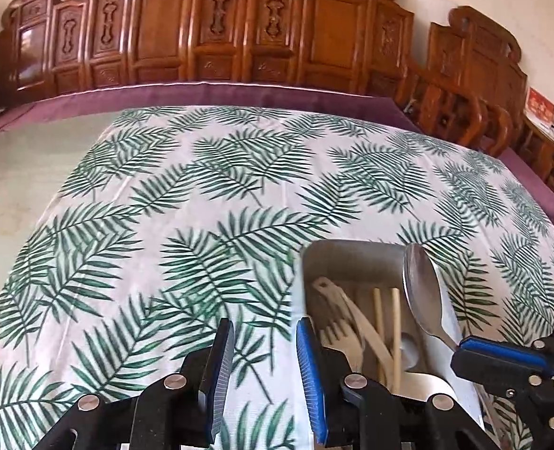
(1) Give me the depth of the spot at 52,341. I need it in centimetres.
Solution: Around 17.6 centimetres
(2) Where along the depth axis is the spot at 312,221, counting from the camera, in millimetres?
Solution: Around 323 millimetres
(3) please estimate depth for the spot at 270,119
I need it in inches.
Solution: Around 20.5 inches
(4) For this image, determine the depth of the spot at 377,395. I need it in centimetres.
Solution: Around 6.9 centimetres
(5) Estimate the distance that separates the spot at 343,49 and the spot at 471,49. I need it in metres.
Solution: Around 0.687 metres
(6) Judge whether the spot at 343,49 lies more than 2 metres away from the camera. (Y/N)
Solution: N
